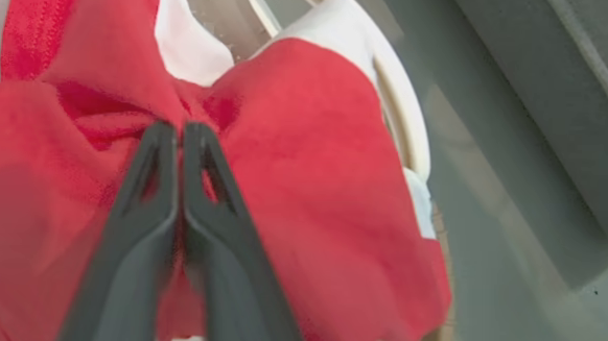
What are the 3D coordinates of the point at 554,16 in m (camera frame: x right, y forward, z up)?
(0.146, 0.338, 0.093)

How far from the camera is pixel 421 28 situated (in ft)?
1.416

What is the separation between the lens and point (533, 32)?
360 millimetres

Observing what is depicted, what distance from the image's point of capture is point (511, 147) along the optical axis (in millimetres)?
465

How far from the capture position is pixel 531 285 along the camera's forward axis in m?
0.459

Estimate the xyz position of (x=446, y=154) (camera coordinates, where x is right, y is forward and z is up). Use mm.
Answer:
(105, 430, 14)

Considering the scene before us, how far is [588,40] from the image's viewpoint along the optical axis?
33.1 cm

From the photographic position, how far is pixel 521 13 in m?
0.356

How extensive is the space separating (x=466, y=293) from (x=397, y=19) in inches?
8.31

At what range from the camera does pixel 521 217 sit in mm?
463

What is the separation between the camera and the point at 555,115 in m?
0.398

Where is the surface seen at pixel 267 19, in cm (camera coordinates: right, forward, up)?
(-1.3, 19.6, 5.9)

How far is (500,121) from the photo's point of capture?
0.463 meters
